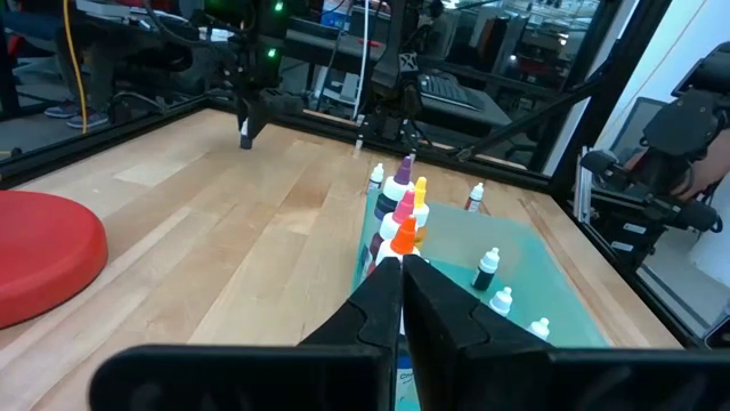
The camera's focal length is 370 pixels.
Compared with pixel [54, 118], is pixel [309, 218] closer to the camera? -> yes
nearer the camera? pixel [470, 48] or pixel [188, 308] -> Pixel [188, 308] is closer to the camera.
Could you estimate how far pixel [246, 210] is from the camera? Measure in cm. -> I'd say 43.8 centimetres.
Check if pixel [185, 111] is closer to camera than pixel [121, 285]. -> no
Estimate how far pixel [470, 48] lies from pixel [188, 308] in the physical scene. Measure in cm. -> Estimated: 311.2 centimetres.
